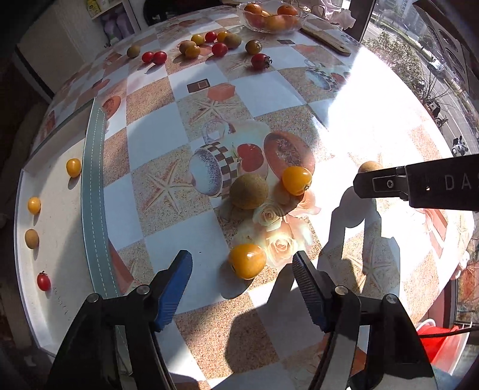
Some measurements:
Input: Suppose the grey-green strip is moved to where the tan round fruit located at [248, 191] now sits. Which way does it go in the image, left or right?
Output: right
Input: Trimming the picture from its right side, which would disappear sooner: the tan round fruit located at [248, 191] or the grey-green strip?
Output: the tan round fruit
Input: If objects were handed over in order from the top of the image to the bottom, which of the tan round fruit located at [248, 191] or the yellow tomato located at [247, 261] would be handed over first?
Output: the tan round fruit
